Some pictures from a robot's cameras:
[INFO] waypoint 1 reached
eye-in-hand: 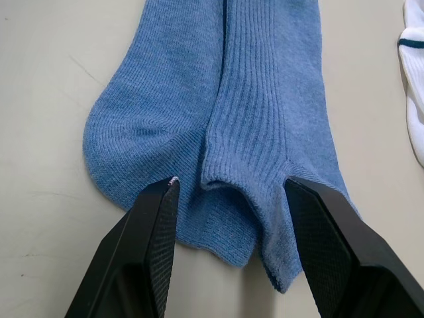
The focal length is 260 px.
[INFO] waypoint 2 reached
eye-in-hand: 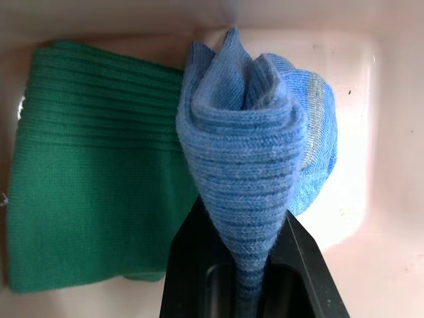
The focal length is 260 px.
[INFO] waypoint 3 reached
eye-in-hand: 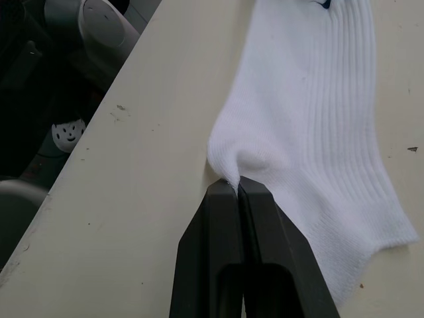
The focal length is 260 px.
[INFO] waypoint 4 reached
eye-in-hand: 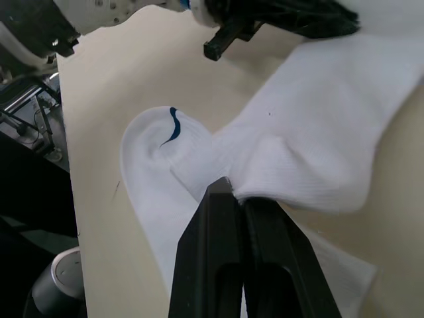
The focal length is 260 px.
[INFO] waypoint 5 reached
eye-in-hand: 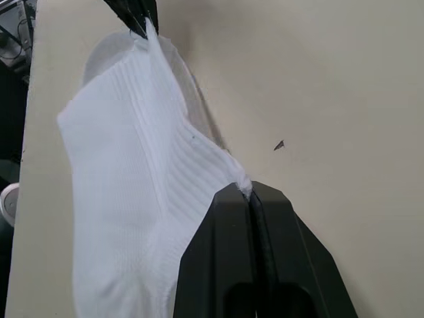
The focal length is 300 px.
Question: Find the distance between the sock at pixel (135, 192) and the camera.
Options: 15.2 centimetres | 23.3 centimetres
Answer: 15.2 centimetres

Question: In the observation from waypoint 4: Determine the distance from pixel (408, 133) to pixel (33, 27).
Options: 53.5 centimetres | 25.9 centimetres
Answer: 25.9 centimetres

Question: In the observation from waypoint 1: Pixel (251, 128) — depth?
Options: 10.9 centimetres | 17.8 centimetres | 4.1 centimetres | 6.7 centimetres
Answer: 10.9 centimetres

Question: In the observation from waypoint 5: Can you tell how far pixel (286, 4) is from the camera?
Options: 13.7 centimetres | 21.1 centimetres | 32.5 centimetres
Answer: 21.1 centimetres

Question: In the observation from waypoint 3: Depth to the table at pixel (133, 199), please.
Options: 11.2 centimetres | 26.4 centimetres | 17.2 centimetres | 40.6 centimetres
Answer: 11.2 centimetres

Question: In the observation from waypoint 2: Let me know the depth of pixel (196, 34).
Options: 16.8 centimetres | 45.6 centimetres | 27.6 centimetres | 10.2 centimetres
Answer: 10.2 centimetres

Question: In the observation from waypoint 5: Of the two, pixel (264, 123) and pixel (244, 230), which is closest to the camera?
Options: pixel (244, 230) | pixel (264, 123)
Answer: pixel (244, 230)

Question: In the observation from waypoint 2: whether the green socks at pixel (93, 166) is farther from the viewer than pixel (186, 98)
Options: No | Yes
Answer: Yes

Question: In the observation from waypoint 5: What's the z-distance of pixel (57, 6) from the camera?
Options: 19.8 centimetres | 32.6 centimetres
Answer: 32.6 centimetres

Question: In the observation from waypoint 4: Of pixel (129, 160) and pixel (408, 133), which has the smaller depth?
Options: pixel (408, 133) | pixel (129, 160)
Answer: pixel (408, 133)

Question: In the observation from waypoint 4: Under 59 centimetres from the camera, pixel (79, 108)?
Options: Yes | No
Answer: Yes

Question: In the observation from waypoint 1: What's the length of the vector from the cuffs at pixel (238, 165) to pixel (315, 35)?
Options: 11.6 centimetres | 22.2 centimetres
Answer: 11.6 centimetres

